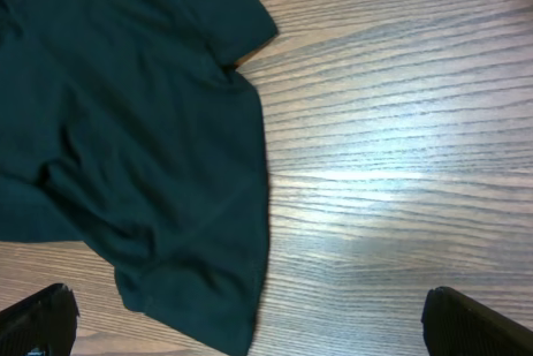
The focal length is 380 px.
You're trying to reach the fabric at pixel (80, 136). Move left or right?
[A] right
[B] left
B
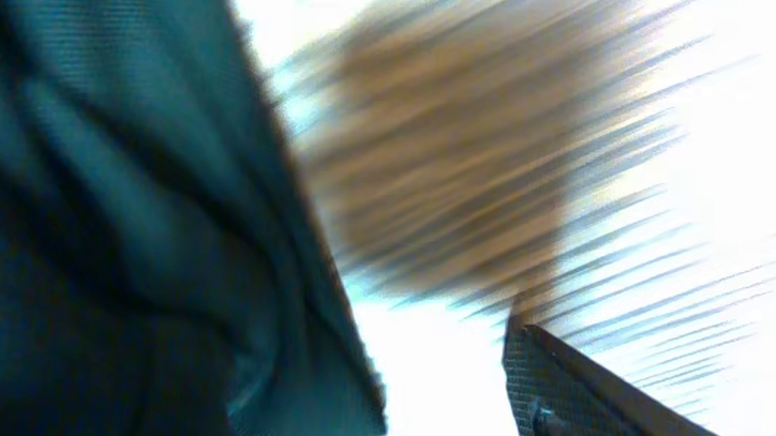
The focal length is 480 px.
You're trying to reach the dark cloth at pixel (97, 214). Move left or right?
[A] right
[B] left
B
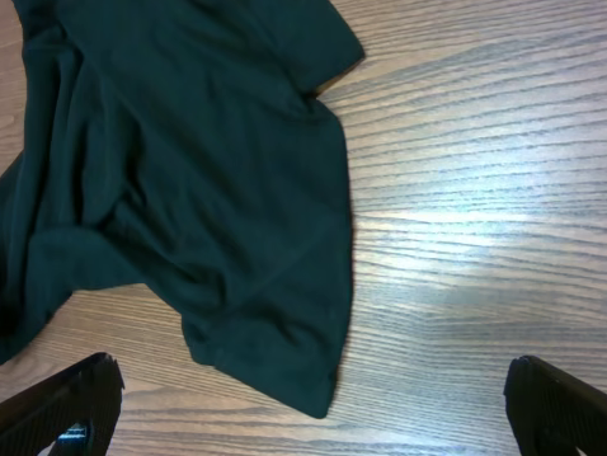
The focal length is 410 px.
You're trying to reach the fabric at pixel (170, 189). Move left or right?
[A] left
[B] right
A
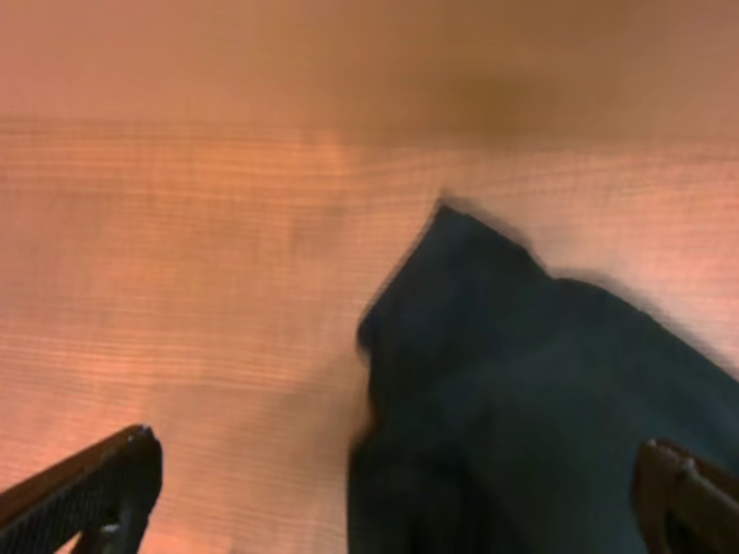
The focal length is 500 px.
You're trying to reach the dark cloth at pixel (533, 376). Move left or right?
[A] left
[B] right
B
